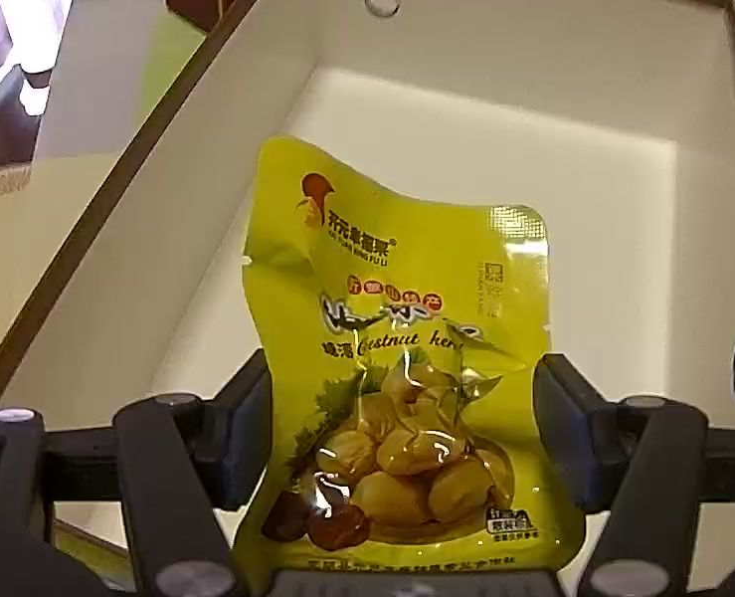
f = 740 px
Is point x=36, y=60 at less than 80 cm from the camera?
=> No
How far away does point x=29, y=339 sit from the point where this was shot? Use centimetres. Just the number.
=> 23.4
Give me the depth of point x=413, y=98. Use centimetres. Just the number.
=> 45.5
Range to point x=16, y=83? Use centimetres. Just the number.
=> 155.7
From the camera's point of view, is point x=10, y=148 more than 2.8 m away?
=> No
